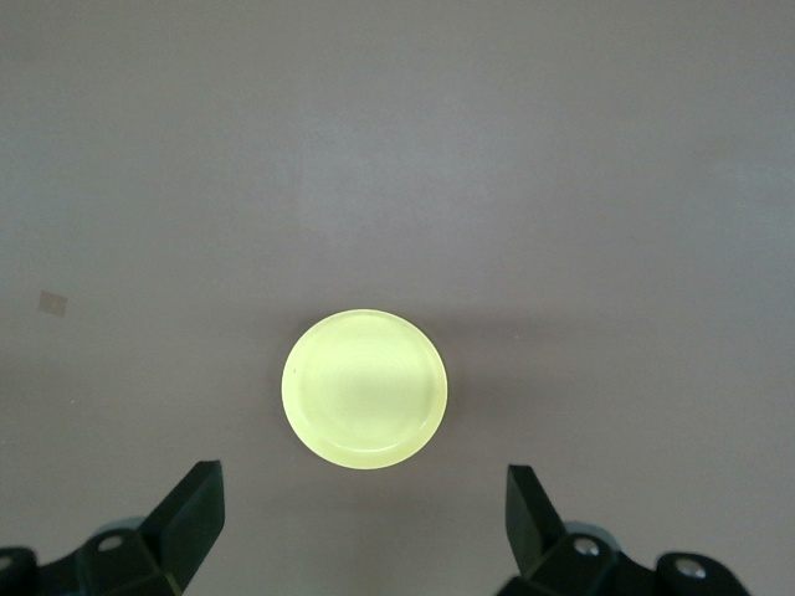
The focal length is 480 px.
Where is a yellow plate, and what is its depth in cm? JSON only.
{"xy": [365, 389], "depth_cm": 55.1}
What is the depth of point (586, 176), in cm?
52.5
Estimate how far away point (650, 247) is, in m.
0.535
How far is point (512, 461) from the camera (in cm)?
56.7
